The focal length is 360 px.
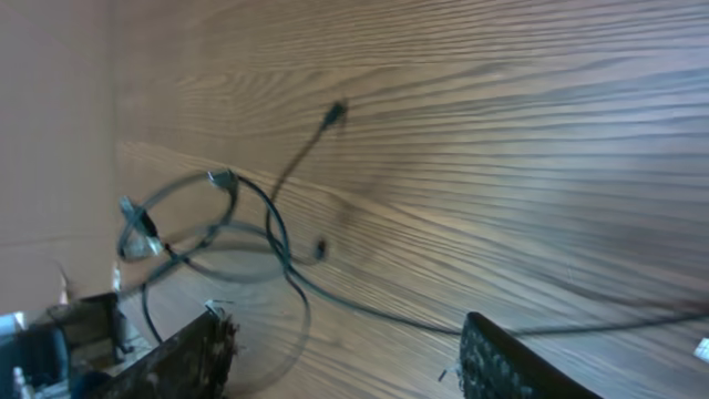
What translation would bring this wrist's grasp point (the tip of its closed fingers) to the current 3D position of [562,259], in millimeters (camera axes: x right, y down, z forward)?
(142, 7, 146)

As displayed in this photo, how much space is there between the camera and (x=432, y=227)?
0.30m

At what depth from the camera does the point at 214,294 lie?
55.9 centimetres

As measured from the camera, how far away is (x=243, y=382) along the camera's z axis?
1.718 feet

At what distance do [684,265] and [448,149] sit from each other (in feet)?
0.53

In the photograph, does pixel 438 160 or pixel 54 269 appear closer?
pixel 438 160

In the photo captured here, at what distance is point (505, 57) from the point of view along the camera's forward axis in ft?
0.84

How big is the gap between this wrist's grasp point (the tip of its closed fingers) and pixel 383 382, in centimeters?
29.5

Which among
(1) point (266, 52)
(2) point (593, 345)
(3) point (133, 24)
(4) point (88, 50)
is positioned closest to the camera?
(2) point (593, 345)

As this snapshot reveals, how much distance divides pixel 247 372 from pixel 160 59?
544 millimetres

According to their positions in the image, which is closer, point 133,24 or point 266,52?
point 266,52

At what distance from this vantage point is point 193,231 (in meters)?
0.59

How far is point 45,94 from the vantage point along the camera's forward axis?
2.355 ft

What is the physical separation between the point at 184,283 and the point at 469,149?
55.3 centimetres

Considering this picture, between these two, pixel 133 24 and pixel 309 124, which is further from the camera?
pixel 133 24

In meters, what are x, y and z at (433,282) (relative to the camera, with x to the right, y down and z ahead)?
(0.070, 0.072, 0.306)

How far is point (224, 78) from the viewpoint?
1.638ft

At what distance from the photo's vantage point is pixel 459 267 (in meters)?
0.29

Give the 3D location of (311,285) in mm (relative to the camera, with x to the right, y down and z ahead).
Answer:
(-45, 99, 408)

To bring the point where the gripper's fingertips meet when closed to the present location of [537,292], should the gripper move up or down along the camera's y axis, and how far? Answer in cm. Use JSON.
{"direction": "down", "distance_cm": 3.2}

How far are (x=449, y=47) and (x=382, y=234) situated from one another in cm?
16.9

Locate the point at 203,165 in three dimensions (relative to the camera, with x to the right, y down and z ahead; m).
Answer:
(-0.229, -0.049, 0.554)

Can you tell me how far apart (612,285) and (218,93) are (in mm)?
498

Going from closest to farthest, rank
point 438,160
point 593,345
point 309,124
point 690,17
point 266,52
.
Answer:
point 690,17
point 593,345
point 438,160
point 309,124
point 266,52

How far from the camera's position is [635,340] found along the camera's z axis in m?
0.22

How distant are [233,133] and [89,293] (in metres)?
0.65

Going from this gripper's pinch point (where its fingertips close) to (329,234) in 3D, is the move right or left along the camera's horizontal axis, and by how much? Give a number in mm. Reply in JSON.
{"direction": "left", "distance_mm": 23}
